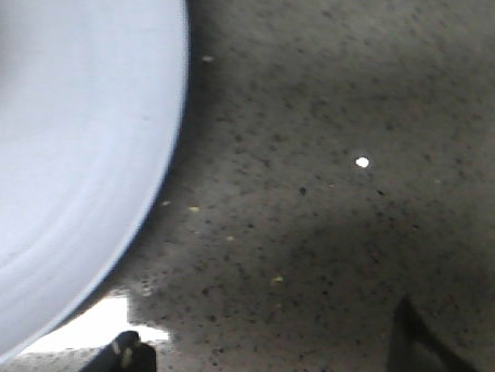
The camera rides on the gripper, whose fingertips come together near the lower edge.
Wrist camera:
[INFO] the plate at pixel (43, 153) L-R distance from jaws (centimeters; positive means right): -8.7
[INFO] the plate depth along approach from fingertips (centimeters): 10.4
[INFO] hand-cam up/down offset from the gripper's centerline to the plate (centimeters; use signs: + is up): 2.2
